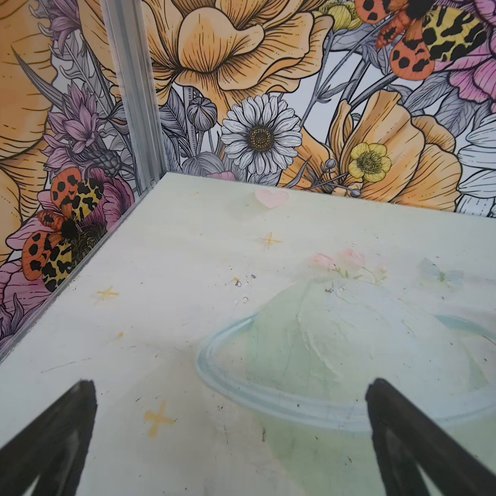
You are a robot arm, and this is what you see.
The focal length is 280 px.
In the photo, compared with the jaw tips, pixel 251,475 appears lower.
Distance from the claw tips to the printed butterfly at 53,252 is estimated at 33 centimeters.
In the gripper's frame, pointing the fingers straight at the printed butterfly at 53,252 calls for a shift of 22 centimeters left and 8 centimeters down.
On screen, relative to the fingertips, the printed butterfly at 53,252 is higher.
